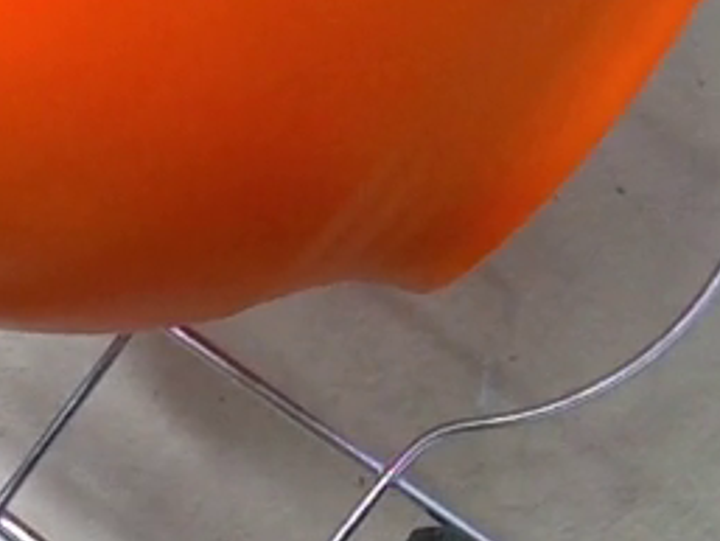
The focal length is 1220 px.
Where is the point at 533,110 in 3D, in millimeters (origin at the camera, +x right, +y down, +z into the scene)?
(14, -13, 111)

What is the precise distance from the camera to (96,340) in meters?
0.209

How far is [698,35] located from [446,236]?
0.355 feet

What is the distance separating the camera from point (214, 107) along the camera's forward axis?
0.093 metres

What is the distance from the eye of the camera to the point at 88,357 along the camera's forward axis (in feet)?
0.685

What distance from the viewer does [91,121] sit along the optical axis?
9.0 cm

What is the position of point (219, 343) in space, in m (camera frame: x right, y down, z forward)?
(-0.024, 0.012, 0.208)

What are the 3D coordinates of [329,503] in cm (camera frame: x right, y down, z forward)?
(-0.5, 3.9, 20.4)

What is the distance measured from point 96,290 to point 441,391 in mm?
110

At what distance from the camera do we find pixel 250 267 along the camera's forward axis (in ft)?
0.352

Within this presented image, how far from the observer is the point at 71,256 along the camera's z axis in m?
0.099

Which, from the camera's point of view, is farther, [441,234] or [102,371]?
[102,371]

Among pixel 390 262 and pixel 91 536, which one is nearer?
pixel 390 262

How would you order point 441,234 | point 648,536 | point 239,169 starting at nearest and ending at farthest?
point 239,169 < point 441,234 < point 648,536

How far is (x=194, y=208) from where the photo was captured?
9.8 cm

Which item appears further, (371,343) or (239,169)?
(371,343)

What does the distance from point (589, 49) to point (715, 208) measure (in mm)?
103

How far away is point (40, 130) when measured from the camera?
3.52 inches

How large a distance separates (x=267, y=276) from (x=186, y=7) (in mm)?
29

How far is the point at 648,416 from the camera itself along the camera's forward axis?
204 millimetres

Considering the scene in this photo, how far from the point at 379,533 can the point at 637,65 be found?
0.108 metres

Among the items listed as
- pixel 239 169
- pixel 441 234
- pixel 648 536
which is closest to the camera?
pixel 239 169

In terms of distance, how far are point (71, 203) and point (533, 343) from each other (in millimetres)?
124
